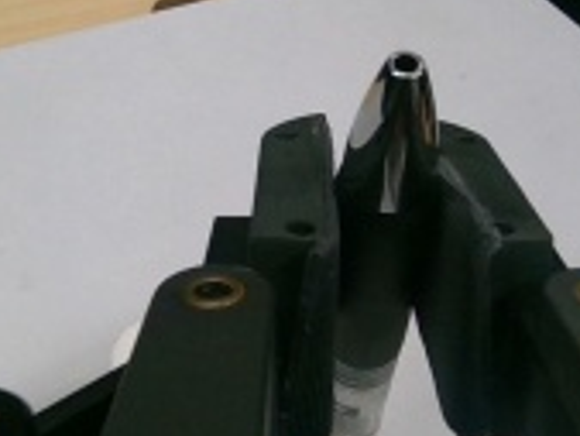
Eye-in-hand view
Can you tell if the spot at (235, 283) is closer to the camera than the spot at (495, 139)? Reply YES or NO.
YES

How much farther away does the spot at (547, 84) sit than the spot at (489, 365)? Use a full sentence.
The additional distance from the camera to the spot at (547, 84), beyond the spot at (489, 365), is 39.3cm.

The spot at (101, 8) is how far from the camera? Use a full sentence.
The z-distance from the camera to the spot at (101, 8) is 46.5cm.

Give me the depth of the spot at (63, 128). Use a full sentence.
The distance from the camera to the spot at (63, 128) is 37.0cm.

Give me the depth of the spot at (348, 108). Use a full sentence.
The camera sees the spot at (348, 108) at a depth of 42.1cm.

If you stretched a string from the spot at (235, 283) straight to the spot at (489, 365), how long would it be? Use a full sentence.
The distance separating the spot at (235, 283) and the spot at (489, 365) is roughly 3.0cm.

Estimate the real-world distance between the spot at (348, 108) and the spot at (547, 84). Tell me briefly.
Straight-line distance, the spot at (348, 108) to the spot at (547, 84): 14.7cm.

